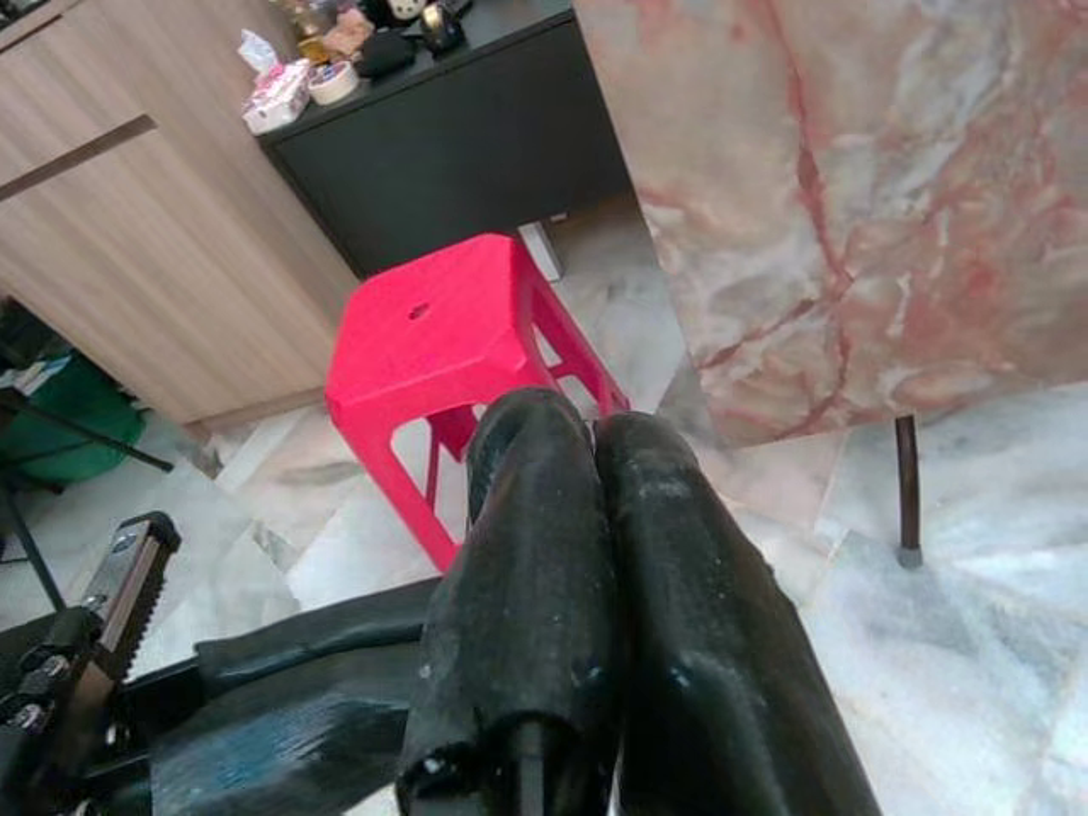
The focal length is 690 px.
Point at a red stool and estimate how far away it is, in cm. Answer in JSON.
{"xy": [436, 340], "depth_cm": 82.0}
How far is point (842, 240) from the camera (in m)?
0.593
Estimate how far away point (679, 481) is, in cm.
7.3
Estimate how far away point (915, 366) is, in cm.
68.8
